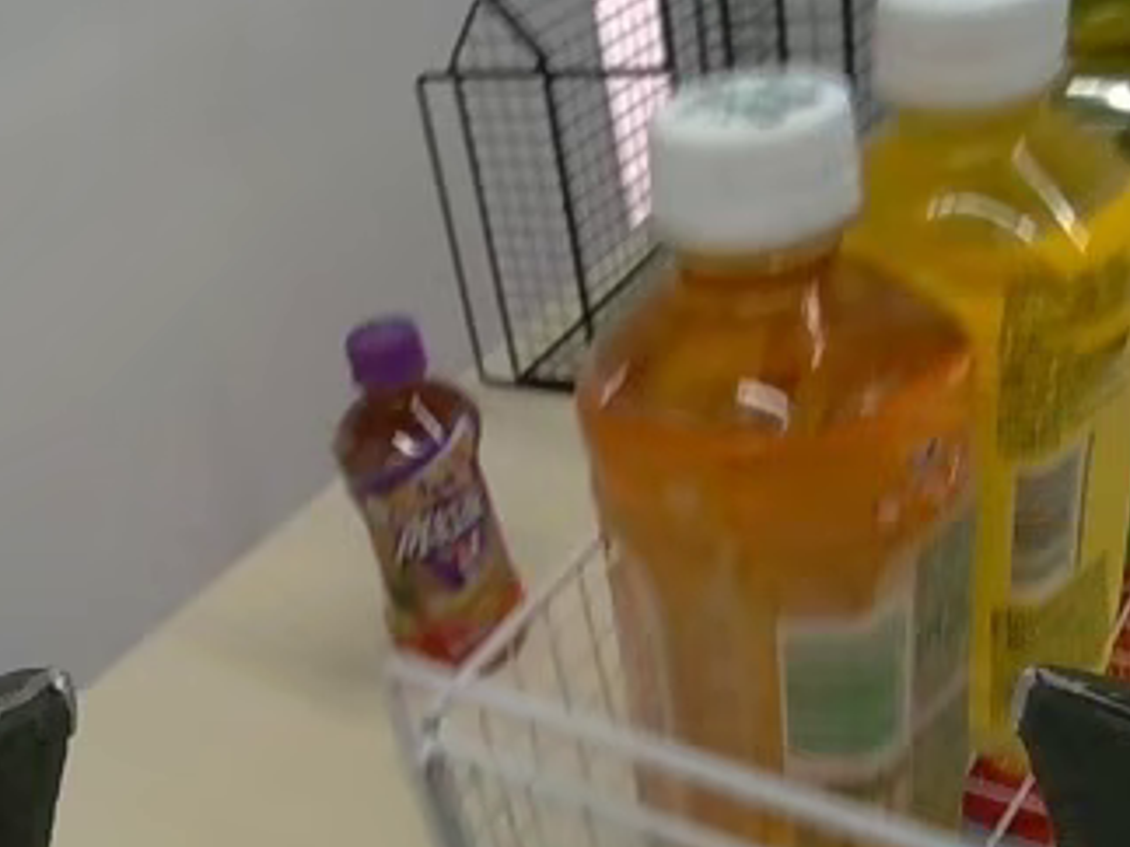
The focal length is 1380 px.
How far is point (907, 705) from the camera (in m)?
0.23
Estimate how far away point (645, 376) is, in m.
0.21
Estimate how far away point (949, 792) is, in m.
0.26
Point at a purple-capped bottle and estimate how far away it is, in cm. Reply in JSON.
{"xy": [425, 491], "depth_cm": 52.9}
